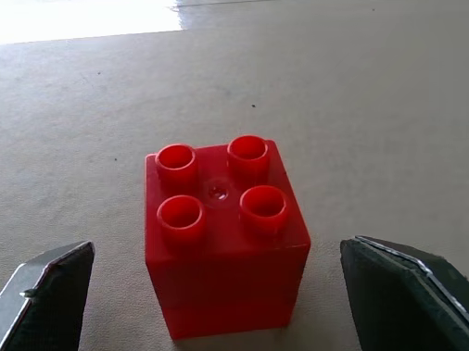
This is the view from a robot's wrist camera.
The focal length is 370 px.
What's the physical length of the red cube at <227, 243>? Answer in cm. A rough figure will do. 5 centimeters
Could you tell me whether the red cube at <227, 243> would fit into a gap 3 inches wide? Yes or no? Yes
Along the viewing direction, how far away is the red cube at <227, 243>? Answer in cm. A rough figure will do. 8 centimeters
